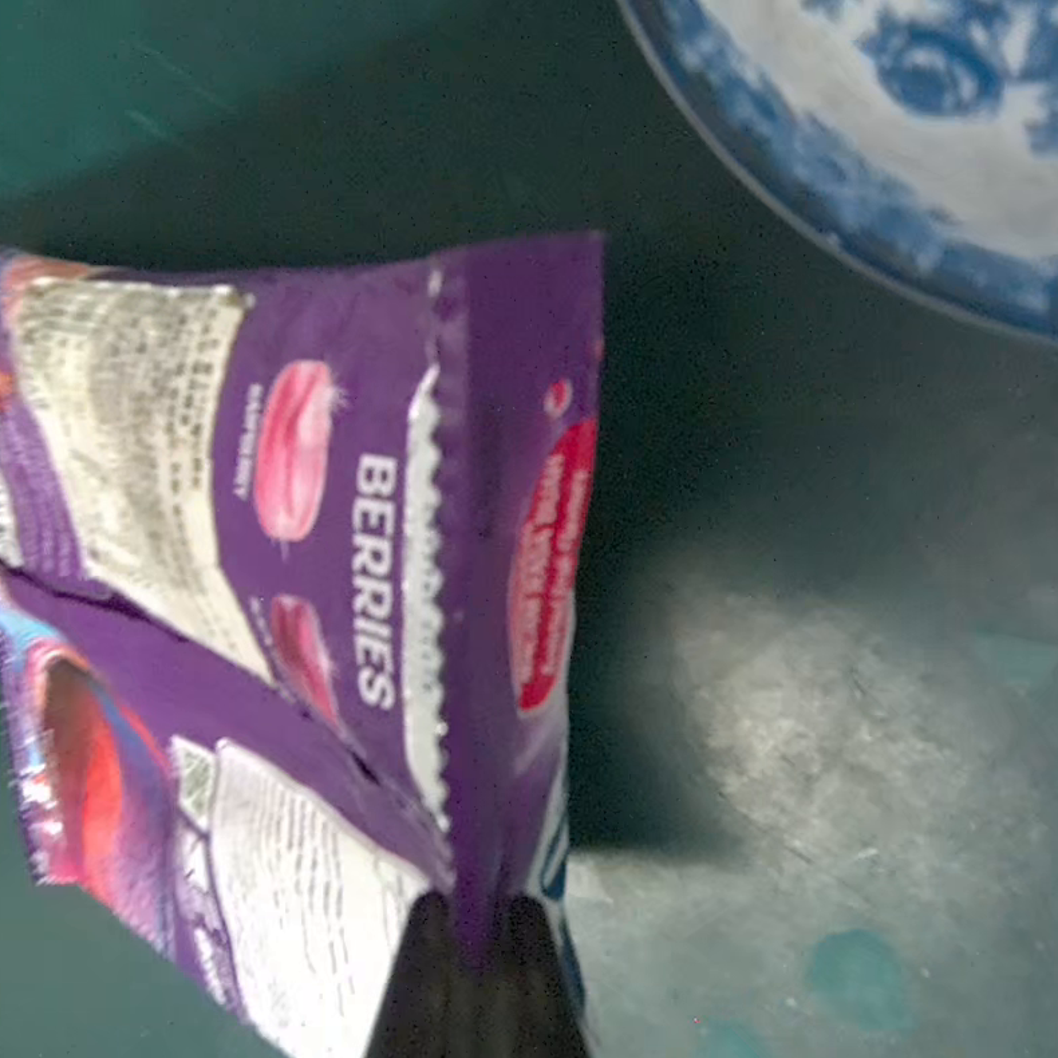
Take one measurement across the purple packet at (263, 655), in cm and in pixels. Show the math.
Actual span ≈ 10.5 cm
Endpoints: (262, 273), (264, 1033)
Apparent span = √((264 - 262)² + (1033 - 273)²) = 760 px
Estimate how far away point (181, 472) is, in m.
0.112
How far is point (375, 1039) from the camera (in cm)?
7.2
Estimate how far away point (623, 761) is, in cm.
15.9
